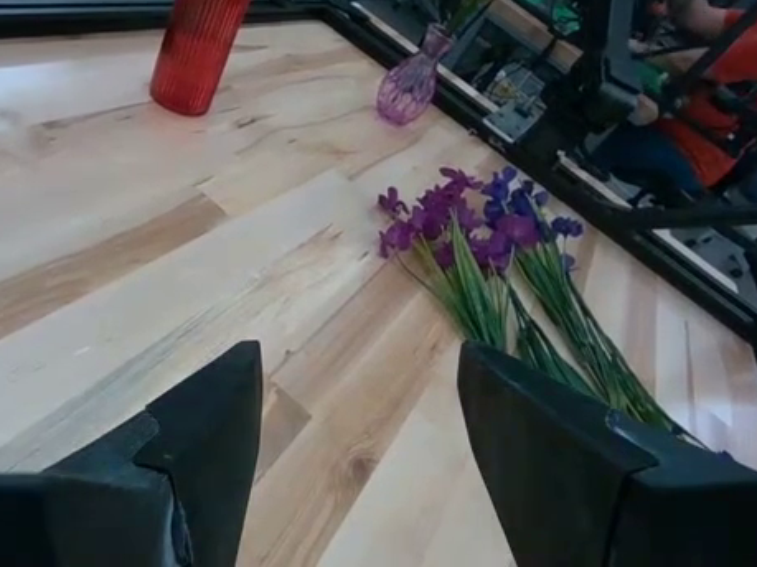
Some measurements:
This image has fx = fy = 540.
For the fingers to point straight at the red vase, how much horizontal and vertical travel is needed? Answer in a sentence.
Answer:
Lining the jaws up with the red vase requires a translation of 0.103 meters to the left and 0.081 meters up.
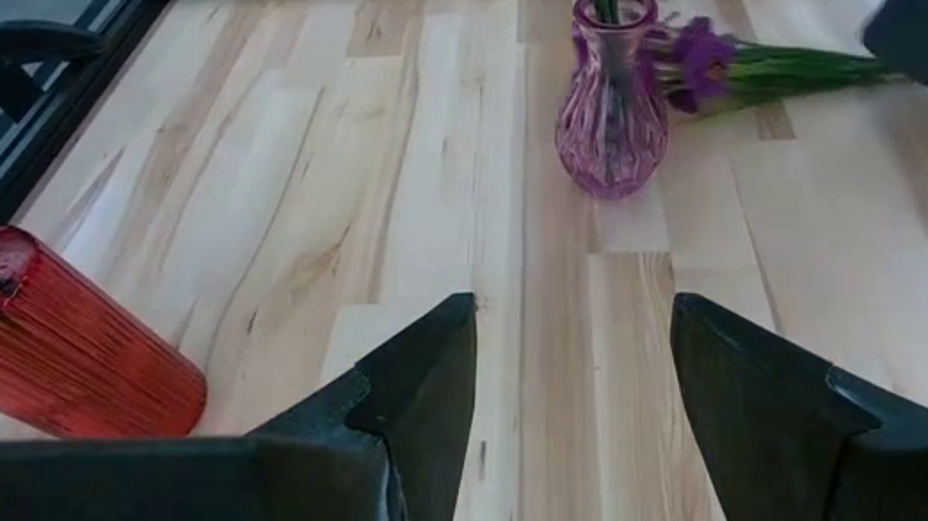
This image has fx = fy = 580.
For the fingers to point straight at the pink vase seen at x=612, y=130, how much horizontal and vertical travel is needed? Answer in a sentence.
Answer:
Lining the jaws up with the pink vase seen at x=612, y=130 requires a translation of 0.035 meters to the right and 0.000 meters up.
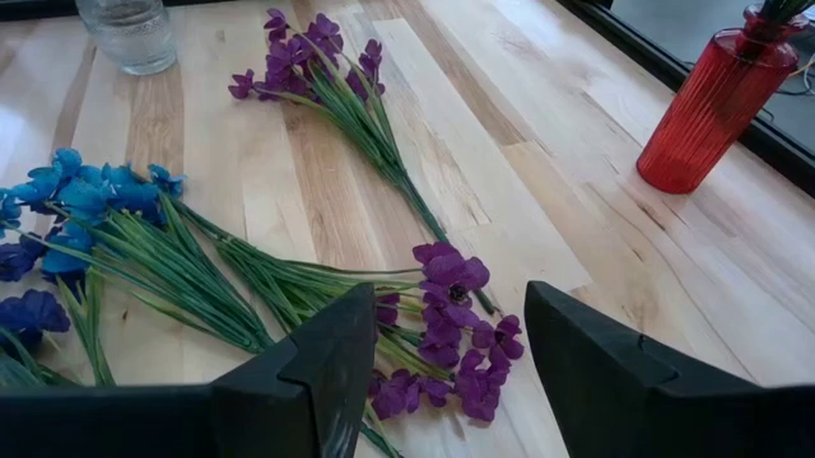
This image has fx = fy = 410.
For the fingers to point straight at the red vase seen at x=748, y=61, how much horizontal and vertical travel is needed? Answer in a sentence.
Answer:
Lining the jaws up with the red vase requires a translation of 0.203 meters to the right and 0.067 meters up.
